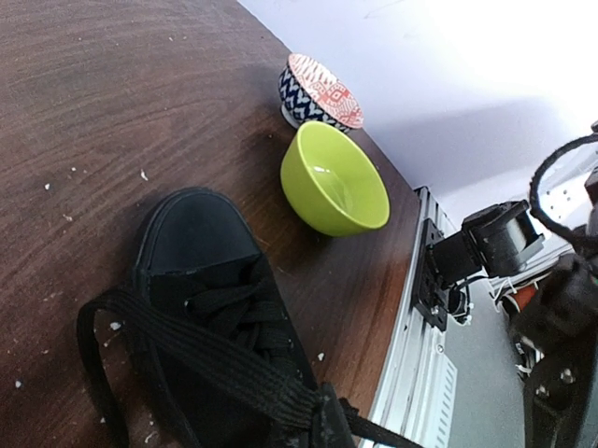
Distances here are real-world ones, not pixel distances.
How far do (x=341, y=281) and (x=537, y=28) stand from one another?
0.544 meters

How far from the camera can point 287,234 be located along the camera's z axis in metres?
0.260

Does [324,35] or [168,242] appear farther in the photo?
[324,35]

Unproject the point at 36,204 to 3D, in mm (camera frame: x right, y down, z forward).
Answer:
(-151, -16, 131)

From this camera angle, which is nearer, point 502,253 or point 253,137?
point 253,137

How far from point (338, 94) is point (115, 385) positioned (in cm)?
38.4

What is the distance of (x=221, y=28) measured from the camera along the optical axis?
0.360m

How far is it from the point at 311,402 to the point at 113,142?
0.664 ft

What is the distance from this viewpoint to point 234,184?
0.245m

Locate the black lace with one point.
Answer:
(224, 359)

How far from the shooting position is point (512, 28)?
37.9 centimetres

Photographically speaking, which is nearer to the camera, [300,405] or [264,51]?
[300,405]

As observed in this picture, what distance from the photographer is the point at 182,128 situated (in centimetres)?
23.4

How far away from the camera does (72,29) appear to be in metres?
0.188

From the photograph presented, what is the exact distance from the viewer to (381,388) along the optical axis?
248 millimetres

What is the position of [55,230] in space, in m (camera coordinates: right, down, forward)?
(-0.137, -0.002, 0.134)

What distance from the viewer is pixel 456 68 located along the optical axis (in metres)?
0.456

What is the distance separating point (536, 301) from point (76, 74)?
1.099ft
